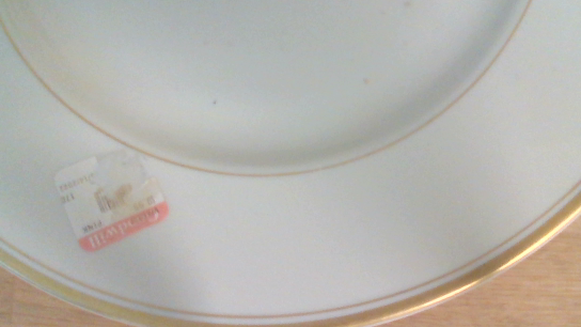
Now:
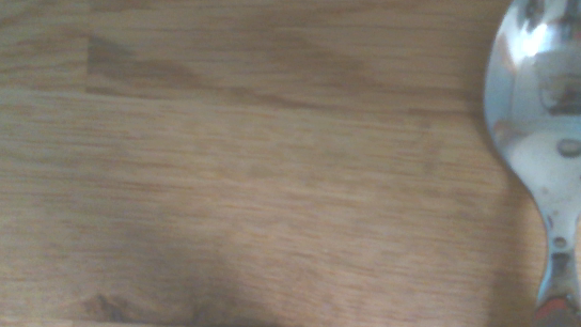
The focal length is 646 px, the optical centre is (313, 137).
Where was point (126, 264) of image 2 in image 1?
out of view
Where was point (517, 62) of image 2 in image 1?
out of view
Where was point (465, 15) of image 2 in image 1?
out of view
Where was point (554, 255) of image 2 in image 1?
out of view
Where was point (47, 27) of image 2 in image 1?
out of view
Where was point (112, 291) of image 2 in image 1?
out of view
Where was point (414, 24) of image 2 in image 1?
out of view
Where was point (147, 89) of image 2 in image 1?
out of view
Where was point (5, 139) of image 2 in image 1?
out of view
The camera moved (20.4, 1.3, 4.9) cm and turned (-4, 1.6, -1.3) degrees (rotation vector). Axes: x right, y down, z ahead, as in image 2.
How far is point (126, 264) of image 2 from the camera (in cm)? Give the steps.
Match in image 1: out of view, so can't triangulate
Depth by eye ≈ 14.2 cm
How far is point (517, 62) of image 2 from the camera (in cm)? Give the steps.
Match in image 1: out of view, so can't triangulate
Depth by eye ≈ 13.2 cm
